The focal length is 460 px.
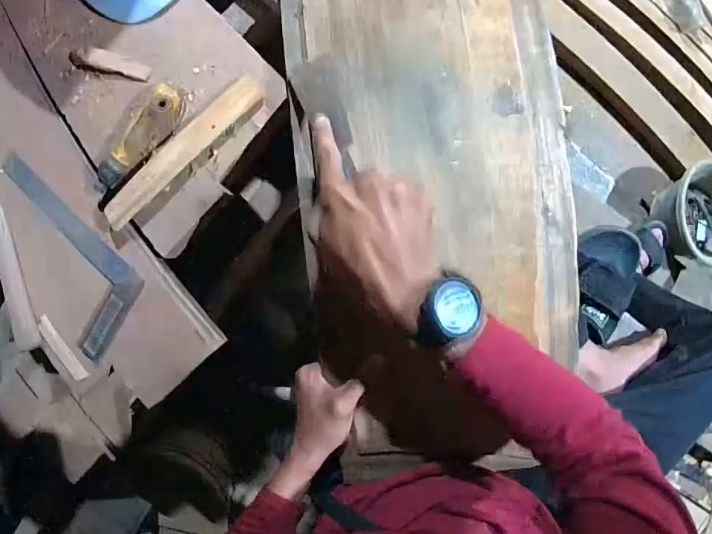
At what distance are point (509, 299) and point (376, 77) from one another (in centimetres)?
25.4

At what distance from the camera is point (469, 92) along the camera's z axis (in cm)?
40.3

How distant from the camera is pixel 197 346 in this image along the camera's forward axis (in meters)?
0.431

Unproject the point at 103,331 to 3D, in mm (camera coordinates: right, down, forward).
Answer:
(-265, 77, 428)

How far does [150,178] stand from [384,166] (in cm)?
22.6

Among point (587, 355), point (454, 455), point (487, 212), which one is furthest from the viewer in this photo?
point (587, 355)

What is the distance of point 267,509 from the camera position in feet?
1.401

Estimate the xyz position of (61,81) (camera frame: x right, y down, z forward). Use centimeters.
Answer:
(-35.0, -20.3, 42.1)

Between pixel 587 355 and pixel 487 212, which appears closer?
pixel 487 212

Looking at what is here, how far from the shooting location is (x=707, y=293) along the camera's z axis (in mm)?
1166

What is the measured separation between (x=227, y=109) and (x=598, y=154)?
116.3 centimetres

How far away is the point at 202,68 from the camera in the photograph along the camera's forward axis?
0.420m

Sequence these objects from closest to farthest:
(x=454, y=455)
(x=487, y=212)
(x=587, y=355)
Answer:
(x=487, y=212)
(x=454, y=455)
(x=587, y=355)

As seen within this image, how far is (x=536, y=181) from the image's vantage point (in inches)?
16.63

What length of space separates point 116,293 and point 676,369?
0.749 m

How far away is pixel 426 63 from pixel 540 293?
25.8 cm

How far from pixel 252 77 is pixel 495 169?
0.253m

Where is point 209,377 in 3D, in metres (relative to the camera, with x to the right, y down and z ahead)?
(-0.337, 0.265, 1.007)

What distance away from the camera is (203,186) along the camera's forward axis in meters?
0.423

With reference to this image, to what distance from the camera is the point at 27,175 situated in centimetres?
42.5

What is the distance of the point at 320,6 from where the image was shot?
383 mm

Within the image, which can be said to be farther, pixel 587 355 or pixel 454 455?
pixel 587 355
